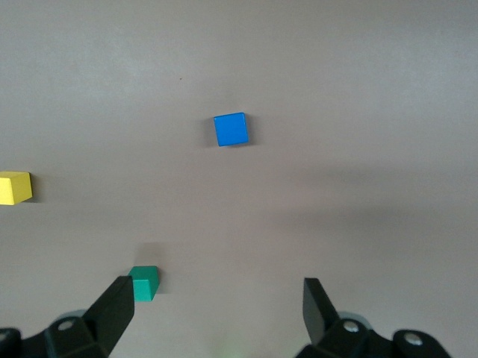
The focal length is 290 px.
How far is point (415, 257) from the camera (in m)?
0.586
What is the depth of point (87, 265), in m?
0.593
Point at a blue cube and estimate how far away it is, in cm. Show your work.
Position in the image: (231, 129)
Opposite edges: (215, 132), (248, 127)
Apparent span = sqrt((248 - 215)^2 + (132 - 127)^2) = 33 px
Real span ≈ 5.5 cm
Distance = focal length * real span / apparent span = 290 * 5.5 / 33 = 48.3 cm
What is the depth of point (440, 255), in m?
0.584
